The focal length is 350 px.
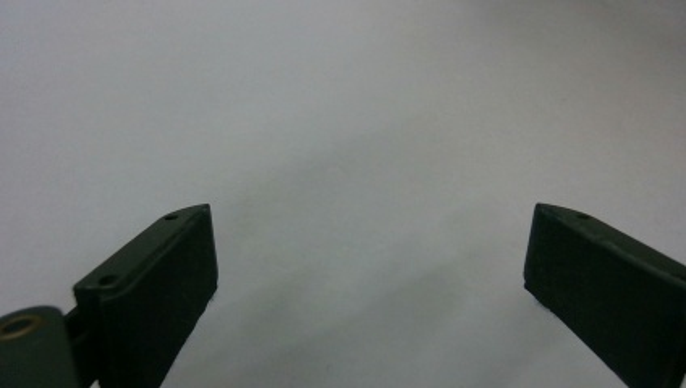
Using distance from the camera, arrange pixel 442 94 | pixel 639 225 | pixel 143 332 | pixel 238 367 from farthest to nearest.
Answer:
pixel 442 94, pixel 639 225, pixel 238 367, pixel 143 332

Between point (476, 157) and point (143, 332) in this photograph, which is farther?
point (476, 157)

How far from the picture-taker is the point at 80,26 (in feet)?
0.649

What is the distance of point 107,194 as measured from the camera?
0.463 feet

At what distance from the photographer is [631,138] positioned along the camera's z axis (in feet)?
0.512

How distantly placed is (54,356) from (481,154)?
14.9 cm

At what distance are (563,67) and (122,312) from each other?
212mm

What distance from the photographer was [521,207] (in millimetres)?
139

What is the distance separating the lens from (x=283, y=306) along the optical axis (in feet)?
0.393

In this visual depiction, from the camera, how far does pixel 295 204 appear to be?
0.457 feet

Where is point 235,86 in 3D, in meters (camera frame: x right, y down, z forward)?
(-0.053, -0.053, 0.173)

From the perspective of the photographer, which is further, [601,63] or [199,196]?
[601,63]

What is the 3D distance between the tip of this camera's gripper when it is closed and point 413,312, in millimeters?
36

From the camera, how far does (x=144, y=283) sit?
0.063 metres

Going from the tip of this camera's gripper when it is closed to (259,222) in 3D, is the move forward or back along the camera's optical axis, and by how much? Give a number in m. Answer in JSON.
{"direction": "forward", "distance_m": 0.022}

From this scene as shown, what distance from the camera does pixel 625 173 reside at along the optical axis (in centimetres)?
14.6

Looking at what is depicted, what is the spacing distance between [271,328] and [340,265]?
1.24 inches

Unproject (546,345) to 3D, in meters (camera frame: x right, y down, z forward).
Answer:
(0.066, 0.049, 0.113)

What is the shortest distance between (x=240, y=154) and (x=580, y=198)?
142 millimetres

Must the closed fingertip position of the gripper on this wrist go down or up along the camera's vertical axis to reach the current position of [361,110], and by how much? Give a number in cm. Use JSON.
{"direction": "up", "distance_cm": 4.7}

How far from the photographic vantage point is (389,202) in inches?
5.51

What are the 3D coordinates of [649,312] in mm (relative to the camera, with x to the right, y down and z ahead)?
(54, 21, 62)

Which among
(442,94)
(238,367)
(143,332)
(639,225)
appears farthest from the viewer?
(442,94)

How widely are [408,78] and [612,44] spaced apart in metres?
0.116

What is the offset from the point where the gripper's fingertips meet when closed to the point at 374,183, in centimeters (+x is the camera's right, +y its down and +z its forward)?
(0.3, -1.2, 3.1)

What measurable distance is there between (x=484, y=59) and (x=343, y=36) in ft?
0.249
